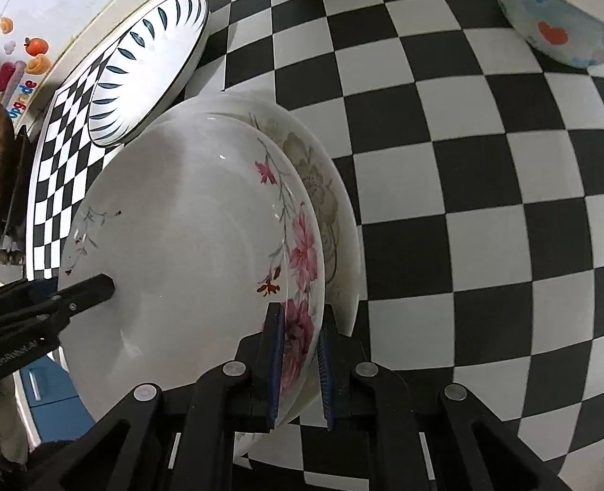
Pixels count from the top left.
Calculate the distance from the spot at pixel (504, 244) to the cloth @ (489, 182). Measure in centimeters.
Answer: 3.2 cm.
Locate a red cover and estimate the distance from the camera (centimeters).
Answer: Not found.
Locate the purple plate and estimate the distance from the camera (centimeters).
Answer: No purple plate in this image.
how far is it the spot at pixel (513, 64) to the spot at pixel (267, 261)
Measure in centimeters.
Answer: 18.6 cm.
